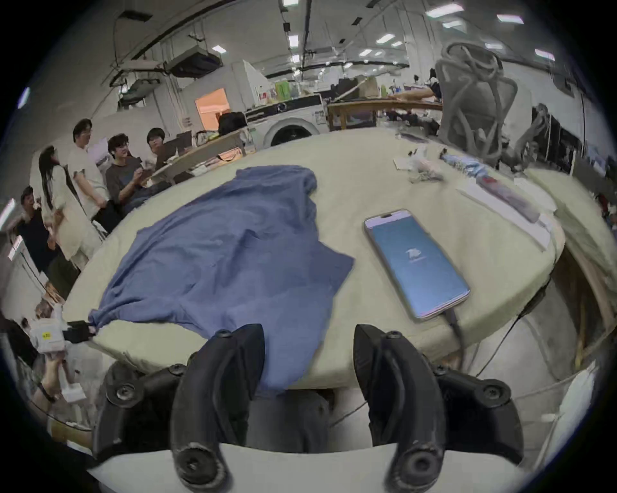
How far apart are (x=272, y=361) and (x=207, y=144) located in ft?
4.53

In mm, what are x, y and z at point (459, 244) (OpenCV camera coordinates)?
(190, -3, 178)

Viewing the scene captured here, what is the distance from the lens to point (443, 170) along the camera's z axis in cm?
34.2

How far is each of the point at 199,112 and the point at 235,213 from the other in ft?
22.24

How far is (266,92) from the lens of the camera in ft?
4.17

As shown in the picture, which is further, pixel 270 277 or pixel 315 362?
pixel 270 277

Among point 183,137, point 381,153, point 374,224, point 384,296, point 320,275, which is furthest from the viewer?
point 183,137

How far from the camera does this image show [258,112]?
108.9 cm

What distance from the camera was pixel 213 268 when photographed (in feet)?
0.78

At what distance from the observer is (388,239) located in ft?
0.69

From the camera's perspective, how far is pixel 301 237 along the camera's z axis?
0.25m

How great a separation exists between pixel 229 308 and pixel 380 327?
0.16m

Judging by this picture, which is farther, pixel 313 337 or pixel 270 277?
pixel 270 277

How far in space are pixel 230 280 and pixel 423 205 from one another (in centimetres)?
30.8

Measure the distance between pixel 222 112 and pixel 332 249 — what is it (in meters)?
6.75

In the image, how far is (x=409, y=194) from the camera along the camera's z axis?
280mm

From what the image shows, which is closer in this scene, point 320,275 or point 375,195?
point 320,275

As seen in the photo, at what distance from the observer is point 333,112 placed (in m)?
1.13

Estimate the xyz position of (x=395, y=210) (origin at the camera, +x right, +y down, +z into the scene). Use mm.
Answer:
(134, -56, 257)

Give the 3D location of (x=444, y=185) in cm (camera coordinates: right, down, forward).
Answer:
(26.8, -12.2, 28.2)

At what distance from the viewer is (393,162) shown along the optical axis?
40.1 centimetres

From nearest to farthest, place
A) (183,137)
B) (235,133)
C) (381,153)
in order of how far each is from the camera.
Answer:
(381,153), (235,133), (183,137)

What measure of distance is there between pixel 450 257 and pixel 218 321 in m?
0.28
